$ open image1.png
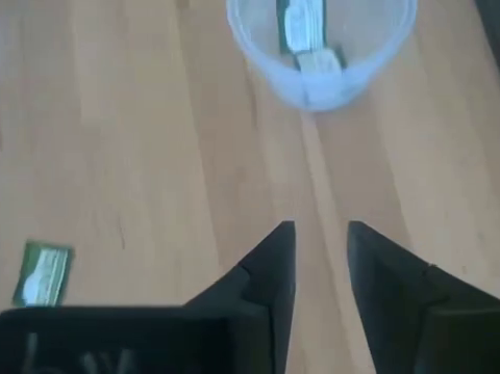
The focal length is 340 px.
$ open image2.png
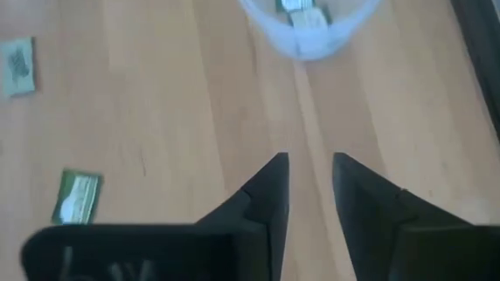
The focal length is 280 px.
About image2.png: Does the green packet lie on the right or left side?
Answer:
left
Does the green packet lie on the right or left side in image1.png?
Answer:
left
